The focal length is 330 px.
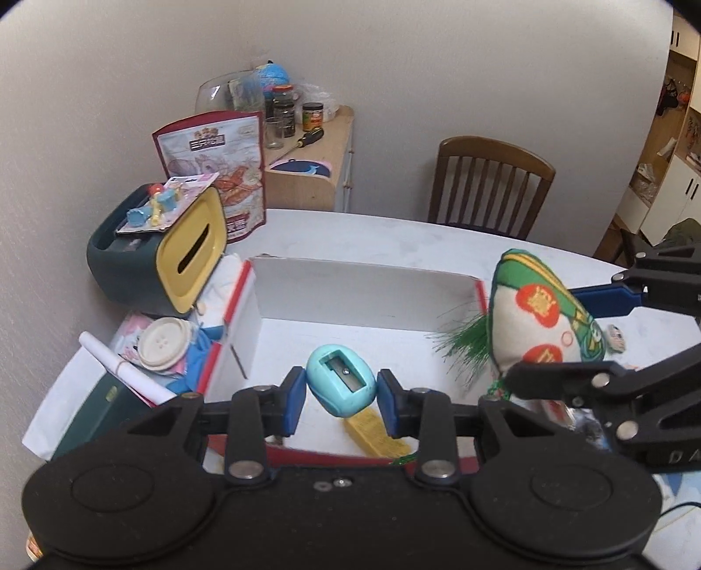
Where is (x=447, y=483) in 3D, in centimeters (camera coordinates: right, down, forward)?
(2.0, 3.6, 5.4)

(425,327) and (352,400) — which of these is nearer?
(352,400)

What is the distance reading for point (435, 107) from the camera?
3.209ft

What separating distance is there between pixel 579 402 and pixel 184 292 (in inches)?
18.07

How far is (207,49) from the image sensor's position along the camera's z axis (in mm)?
573

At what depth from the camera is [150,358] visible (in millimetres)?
374

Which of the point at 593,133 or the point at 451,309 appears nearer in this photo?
the point at 451,309

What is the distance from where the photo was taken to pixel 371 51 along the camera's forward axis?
85.0cm

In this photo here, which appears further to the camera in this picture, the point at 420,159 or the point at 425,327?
the point at 420,159

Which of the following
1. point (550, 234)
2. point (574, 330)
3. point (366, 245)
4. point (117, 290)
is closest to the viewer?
point (574, 330)

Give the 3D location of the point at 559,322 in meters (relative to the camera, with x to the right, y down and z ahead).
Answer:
(0.098, 0.010, 0.126)

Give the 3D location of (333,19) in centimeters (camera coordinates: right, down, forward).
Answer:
(-3.8, -90.1, 76.8)

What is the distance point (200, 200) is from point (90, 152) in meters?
0.213

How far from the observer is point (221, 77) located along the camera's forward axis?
1.851 feet

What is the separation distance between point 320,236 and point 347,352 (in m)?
0.447

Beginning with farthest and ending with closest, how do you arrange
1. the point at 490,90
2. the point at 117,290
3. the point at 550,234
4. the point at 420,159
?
the point at 550,234 > the point at 420,159 > the point at 490,90 > the point at 117,290

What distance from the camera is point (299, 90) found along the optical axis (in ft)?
3.031

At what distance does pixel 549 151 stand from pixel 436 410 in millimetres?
1359

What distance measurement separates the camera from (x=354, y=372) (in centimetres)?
16.0

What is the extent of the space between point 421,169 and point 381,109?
0.940ft

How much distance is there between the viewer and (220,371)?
0.990 ft

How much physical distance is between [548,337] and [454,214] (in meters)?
1.177

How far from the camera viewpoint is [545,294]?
132 millimetres
